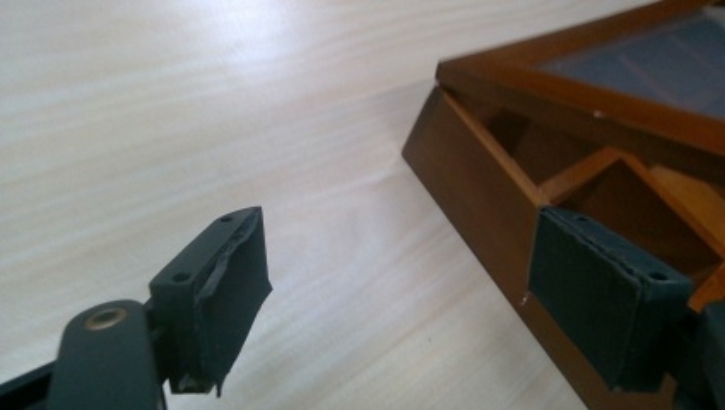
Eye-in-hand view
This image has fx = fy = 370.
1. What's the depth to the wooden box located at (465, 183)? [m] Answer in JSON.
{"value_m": 0.176}
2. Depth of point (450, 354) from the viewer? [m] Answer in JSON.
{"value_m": 0.163}
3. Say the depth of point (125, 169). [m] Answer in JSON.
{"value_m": 0.172}
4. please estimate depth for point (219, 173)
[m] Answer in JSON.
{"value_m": 0.182}
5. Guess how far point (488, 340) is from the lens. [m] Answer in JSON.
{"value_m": 0.170}
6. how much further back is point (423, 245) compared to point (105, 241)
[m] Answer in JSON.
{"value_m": 0.032}
